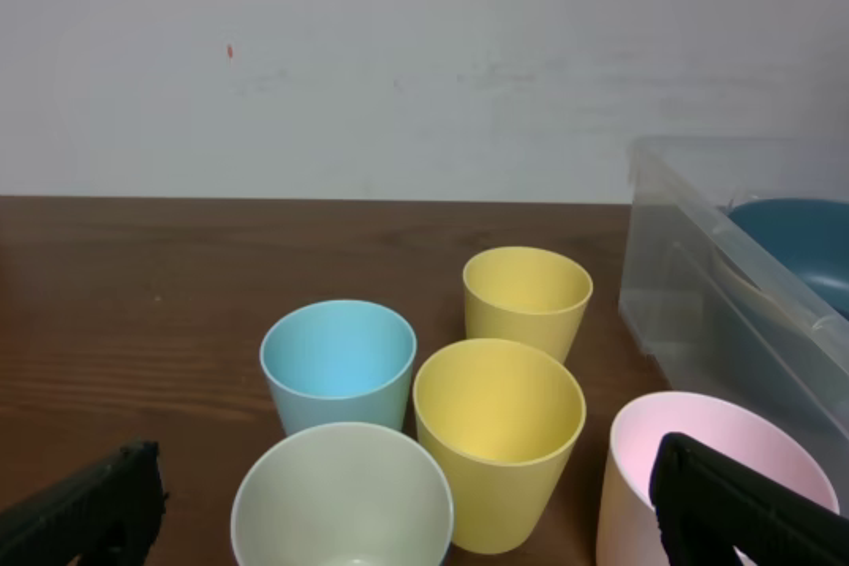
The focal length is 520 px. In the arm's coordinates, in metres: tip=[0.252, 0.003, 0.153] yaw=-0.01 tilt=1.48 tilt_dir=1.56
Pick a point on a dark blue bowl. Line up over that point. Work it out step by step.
Dark blue bowl: pixel (830, 239)
Spot straight below the gripper: below the picture
Gap right in the picture ≈ 0.320 m
Gap up in the picture ≈ 0.269 m
Picture right, in the arm's axes = (cos(yaw), sin(yaw)) = (cos(-0.01), sin(-0.01)) = (1.000, -0.010)
Picture up, in the arm's axes = (-sin(yaw), cos(yaw)) = (0.010, 1.000)
Move = gap right · picture right + gap up · picture up = 0.320 · (1.000, -0.010) + 0.269 · (0.010, 1.000) = (0.323, 0.266) m
Goal = tip + move = (0.252, 0.003) + (0.323, 0.266) = (0.575, 0.269) m
Length of the move = √(0.323² + 0.266²) = 0.418 m
Already lined up (within 0.02 m)? 0.418 ≥ 0.02, so no
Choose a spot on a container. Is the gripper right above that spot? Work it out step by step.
Container: pixel (753, 345)
Spot straight below the gripper: below the picture
Gap right in the picture ≈ 0.172 m
Gap up in the picture ≈ 0.127 m
Picture right, in the arm's axes = (cos(yaw), sin(yaw)) = (cos(-0.01), sin(-0.01)) = (1.000, -0.010)
Picture up, in the arm's axes = (-sin(yaw), cos(yaw)) = (0.010, 1.000)
Move = gap right · picture right + gap up · picture up = 0.172 · (1.000, -0.010) + 0.127 · (0.010, 1.000) = (0.173, 0.125) m
Goal = tip + move = (0.252, 0.003) + (0.173, 0.125) = (0.425, 0.128) m
Length of the move = √(0.173² + 0.125²) = 0.213 m
Lined up (within 0.02 m)? 0.213 ≥ 0.02, so no
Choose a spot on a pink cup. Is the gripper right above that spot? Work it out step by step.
Pink cup: pixel (721, 424)
Spot straight below the gripper: below the picture
Gap right in the picture ≈ 0.144 m
Gap up in the picture ≈ 0.092 m
Picture right, in the arm's axes = (cos(yaw), sin(yaw)) = (cos(-0.01), sin(-0.01)) = (1.000, -0.010)
Picture up, in the arm's axes = (-sin(yaw), cos(yaw)) = (0.010, 1.000)
Move = gap right · picture right + gap up · picture up = 0.144 · (1.000, -0.010) + 0.092 · (0.010, 1.000) = (0.145, 0.091) m
Goal = tip + move = (0.252, 0.003) + (0.145, 0.091) = (0.397, 0.094) m
Length of the move = √(0.145² + 0.091²) = 0.171 m
Lined up (within 0.02 m)? 0.171 ≥ 0.02, so no
